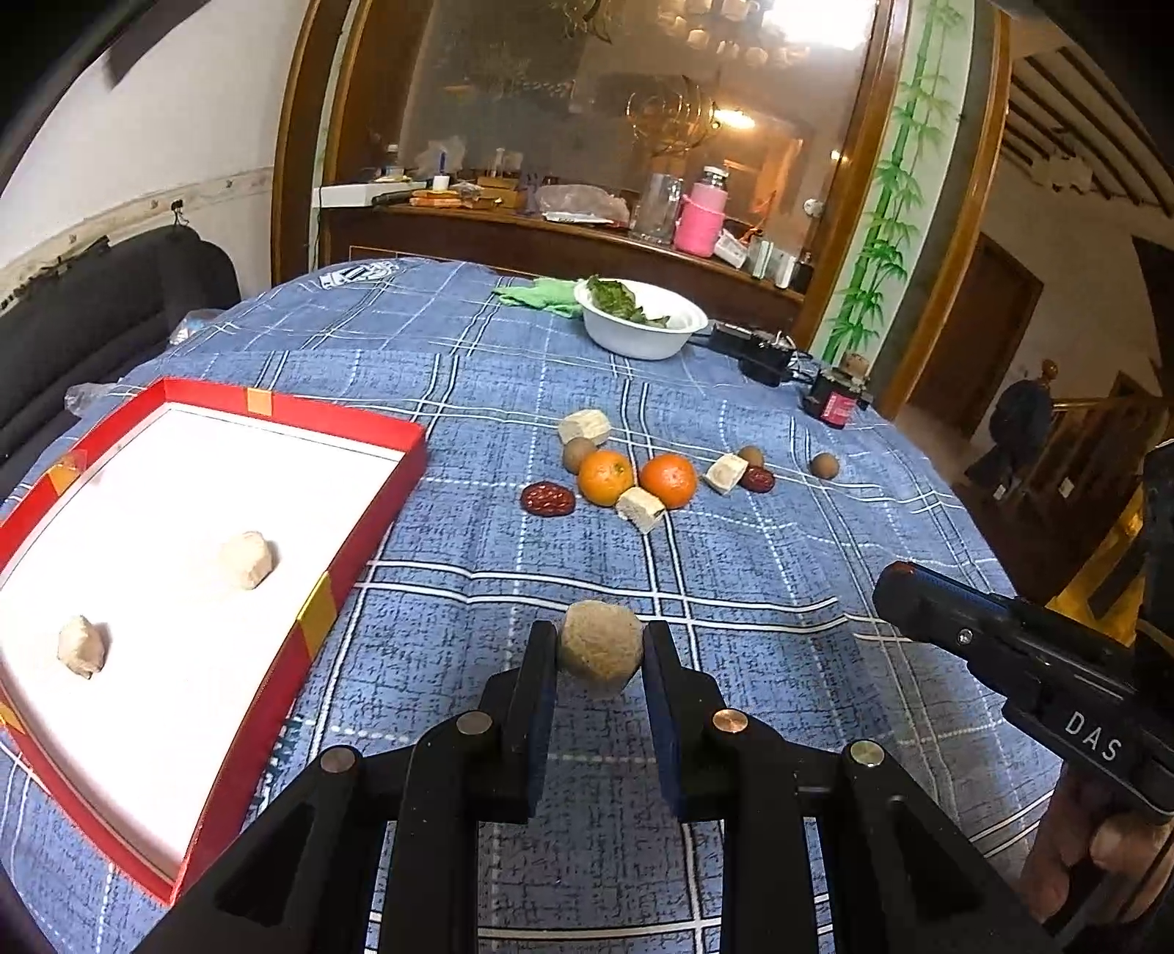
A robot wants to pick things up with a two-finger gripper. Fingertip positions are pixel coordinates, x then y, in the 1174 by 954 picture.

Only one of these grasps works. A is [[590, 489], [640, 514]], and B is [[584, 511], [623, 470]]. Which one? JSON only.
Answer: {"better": "B", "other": "too_narrow"}

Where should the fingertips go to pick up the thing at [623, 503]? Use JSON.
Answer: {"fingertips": [[555, 473], [677, 532]]}

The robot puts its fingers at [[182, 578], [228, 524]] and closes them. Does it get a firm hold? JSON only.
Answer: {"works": false, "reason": "misses"}

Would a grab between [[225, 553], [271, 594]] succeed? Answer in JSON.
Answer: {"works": true}

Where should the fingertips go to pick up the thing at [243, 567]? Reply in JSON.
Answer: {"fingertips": [[208, 593], [291, 547]]}

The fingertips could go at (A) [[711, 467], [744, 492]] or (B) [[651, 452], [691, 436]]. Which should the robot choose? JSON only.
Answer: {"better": "A", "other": "misses"}

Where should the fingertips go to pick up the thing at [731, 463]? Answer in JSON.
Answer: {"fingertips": [[693, 466], [749, 495]]}

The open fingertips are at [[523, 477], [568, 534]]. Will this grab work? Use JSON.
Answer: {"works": true}

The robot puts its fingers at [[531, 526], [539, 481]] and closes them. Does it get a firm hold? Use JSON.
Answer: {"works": true}

